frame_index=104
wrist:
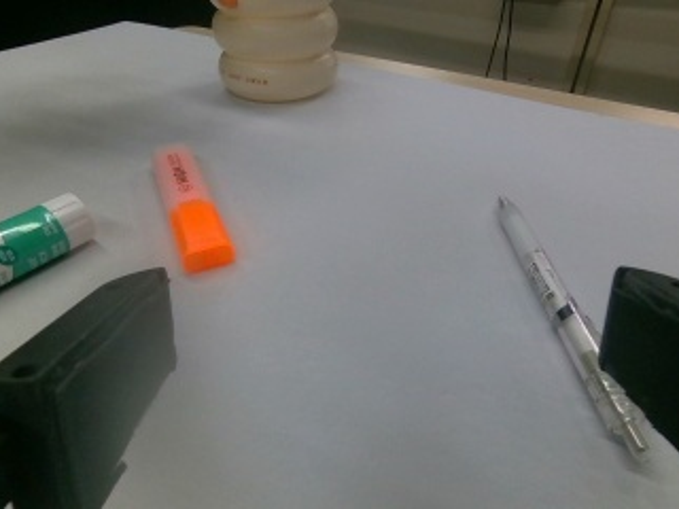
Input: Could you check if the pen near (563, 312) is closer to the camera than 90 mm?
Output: Nope
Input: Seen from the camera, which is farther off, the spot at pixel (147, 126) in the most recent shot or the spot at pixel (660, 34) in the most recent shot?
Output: spot at pixel (660, 34) in the most recent shot
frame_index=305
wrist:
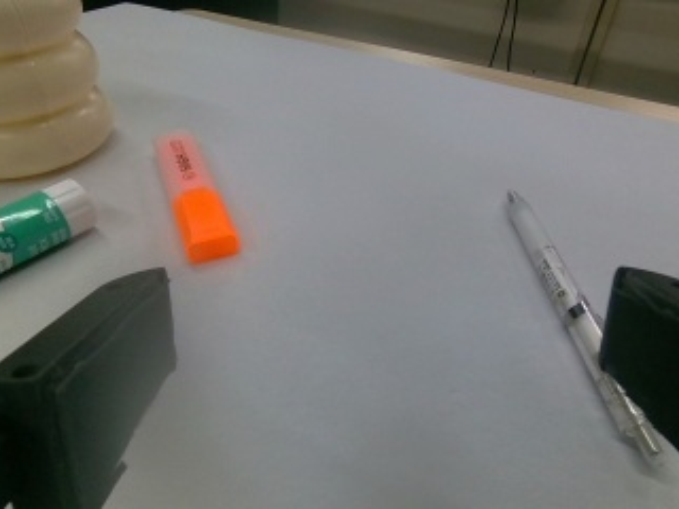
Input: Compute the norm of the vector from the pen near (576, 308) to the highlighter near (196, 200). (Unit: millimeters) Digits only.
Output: 174
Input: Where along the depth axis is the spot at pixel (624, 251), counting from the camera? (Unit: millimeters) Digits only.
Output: 219
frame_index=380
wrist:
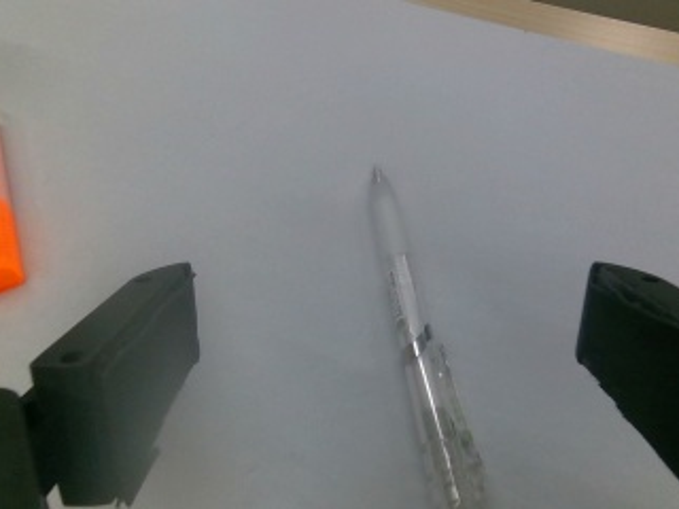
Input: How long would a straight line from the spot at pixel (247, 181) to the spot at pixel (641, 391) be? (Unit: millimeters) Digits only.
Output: 171
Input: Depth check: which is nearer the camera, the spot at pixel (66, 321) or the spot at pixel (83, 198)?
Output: spot at pixel (66, 321)
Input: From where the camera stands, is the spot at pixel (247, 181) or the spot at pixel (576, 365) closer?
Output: spot at pixel (576, 365)
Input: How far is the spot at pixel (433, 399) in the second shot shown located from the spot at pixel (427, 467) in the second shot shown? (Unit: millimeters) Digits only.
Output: 24
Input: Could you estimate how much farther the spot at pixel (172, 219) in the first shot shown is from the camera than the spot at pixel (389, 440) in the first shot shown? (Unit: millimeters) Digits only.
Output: 81
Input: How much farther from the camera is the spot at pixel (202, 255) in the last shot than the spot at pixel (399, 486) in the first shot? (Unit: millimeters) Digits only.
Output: 46
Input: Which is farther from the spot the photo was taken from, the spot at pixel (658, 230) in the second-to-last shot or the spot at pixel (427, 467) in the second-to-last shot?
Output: spot at pixel (658, 230) in the second-to-last shot
